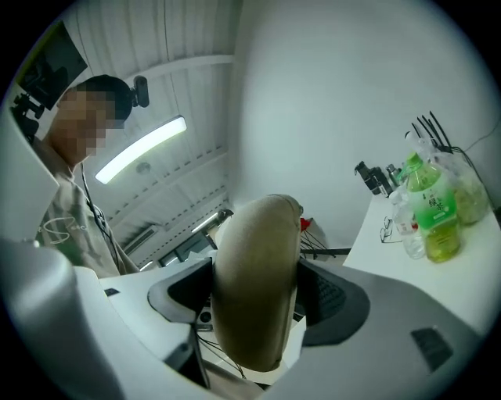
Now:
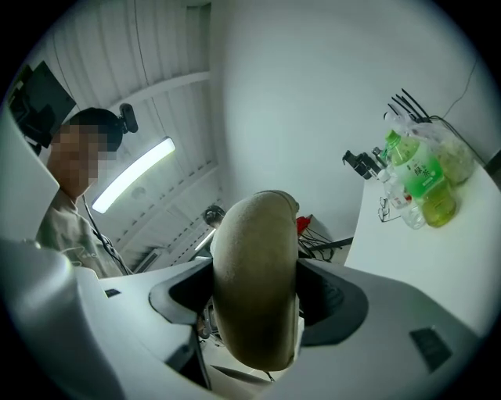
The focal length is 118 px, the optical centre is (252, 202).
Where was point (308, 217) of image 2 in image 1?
[308, 220]
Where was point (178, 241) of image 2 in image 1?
[177, 220]
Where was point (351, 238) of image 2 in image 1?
[347, 249]
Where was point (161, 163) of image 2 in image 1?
[171, 141]
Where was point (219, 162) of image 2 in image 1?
[229, 148]
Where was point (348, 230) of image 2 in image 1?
[346, 241]
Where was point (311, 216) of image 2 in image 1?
[312, 220]
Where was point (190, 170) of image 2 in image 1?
[198, 153]
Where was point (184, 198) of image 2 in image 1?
[188, 180]
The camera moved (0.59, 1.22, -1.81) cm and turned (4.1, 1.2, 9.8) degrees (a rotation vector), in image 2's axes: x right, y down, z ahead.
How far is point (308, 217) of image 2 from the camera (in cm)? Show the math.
Same point in image 1: (308, 220)
Lens distortion: small
With the camera's turn undone = (308, 220) rotated by (-4.1, -1.2, -9.8) degrees = (309, 219)
Shift in y = 219 - 217 = 2 px, too small to triangulate
Depth ≈ 158.1 cm
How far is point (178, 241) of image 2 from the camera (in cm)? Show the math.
Same point in image 1: (177, 220)
Lens distortion: too large to triangulate
Depth ≈ 320.3 cm
